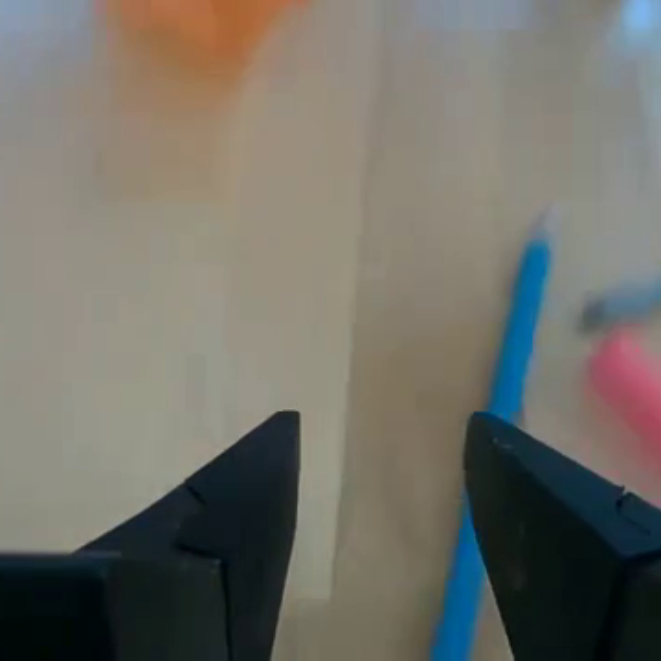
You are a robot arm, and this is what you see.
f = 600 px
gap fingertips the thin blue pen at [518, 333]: 7.1 cm.
